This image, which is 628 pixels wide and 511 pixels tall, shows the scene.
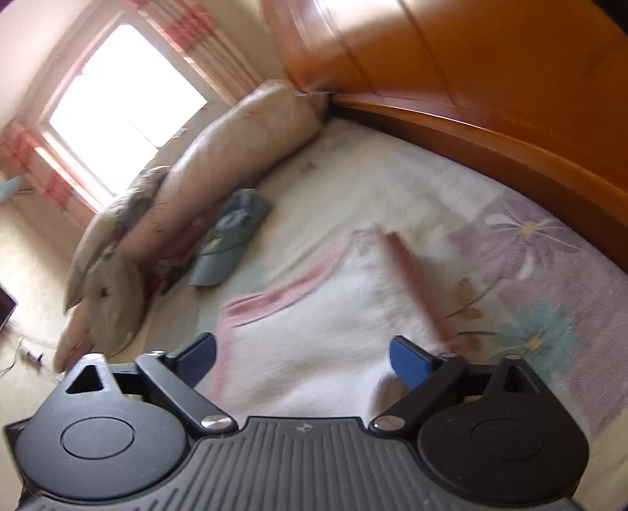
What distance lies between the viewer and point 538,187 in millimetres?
179

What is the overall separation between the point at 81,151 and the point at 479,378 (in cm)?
326.0

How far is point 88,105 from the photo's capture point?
1.867 meters

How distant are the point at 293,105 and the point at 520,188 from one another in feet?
2.118

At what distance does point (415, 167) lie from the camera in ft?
1.170

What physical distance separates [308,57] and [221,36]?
1.649 metres

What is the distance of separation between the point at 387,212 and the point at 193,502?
0.338 m

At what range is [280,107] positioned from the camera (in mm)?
702

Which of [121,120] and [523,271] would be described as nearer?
[523,271]

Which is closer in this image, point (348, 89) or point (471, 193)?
point (471, 193)

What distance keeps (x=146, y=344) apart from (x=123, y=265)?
1.039 feet

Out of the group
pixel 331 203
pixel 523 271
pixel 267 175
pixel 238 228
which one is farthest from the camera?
pixel 267 175

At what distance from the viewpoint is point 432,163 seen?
336 millimetres

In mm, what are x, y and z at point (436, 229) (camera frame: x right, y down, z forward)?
(129, -40, 262)

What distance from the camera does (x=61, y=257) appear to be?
2.155 m

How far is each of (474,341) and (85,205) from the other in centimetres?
299.2

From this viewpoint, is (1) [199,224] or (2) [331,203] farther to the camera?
(1) [199,224]

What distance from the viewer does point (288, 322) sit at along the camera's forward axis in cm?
25.4

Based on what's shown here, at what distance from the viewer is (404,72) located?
0.967 feet

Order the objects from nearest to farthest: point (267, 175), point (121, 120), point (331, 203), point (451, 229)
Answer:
point (451, 229)
point (331, 203)
point (267, 175)
point (121, 120)

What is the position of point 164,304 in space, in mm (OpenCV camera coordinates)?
(-368, 90, 712)

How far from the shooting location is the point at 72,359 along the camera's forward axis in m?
1.171

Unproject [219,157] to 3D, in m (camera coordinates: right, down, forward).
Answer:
(-0.232, -0.314, 0.751)
